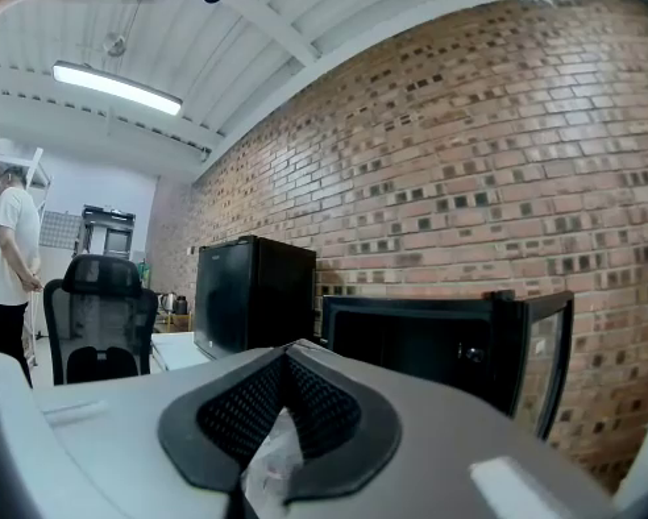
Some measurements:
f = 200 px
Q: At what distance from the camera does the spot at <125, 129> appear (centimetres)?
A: 137.6 cm
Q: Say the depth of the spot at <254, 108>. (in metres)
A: 1.606 m
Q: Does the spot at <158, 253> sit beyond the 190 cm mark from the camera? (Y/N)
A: Y
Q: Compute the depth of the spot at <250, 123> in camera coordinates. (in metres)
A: 1.506 m
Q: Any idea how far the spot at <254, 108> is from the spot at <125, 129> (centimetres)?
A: 167.6 cm
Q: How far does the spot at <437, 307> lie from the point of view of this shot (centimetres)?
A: 32.6 cm
